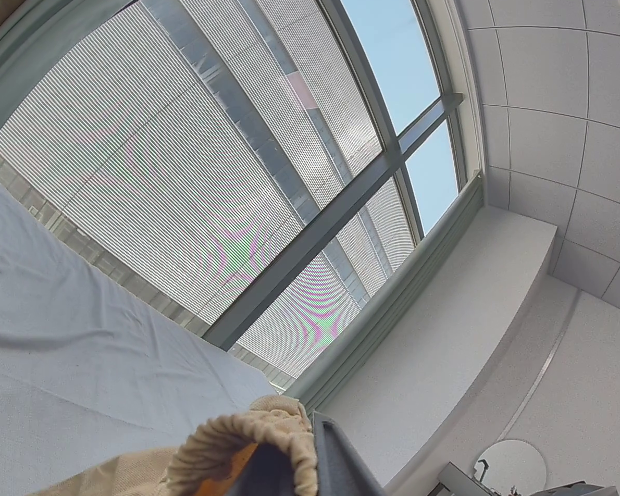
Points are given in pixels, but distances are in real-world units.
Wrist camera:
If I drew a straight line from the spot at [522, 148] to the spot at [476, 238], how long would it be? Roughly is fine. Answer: ~36 inches
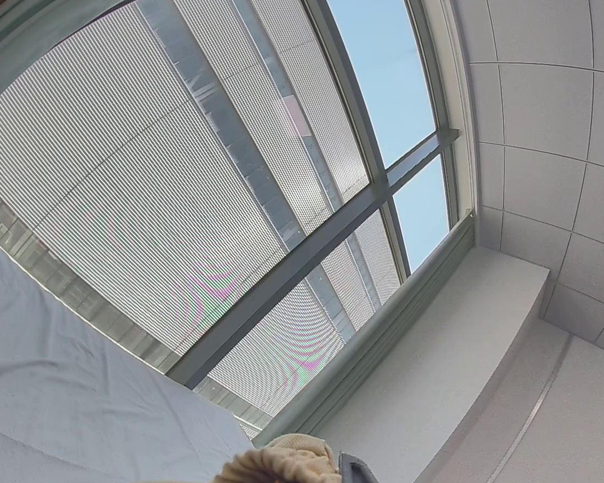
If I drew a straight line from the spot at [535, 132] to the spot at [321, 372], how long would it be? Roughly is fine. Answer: ~88 inches
